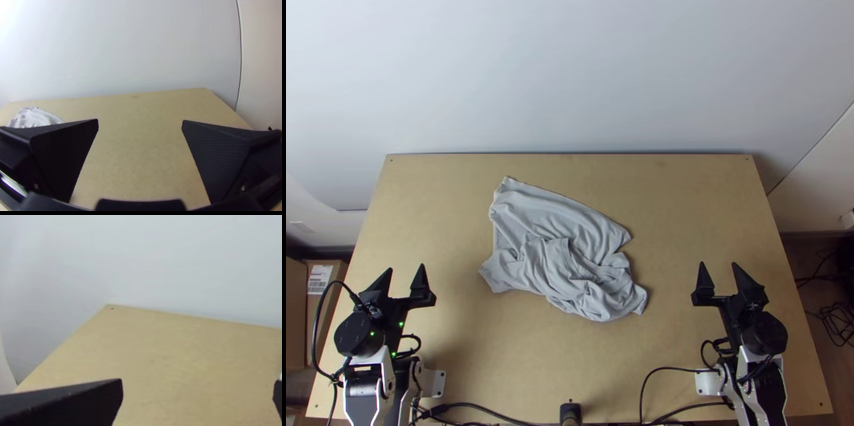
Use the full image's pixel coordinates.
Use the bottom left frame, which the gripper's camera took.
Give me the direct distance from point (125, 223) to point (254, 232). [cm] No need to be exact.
Around 28 cm
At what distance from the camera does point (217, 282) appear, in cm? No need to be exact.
Around 55 cm
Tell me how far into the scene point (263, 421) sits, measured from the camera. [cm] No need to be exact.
Around 28 cm
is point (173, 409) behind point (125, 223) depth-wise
No
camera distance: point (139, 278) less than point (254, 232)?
No
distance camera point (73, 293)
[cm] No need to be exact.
Around 65 cm
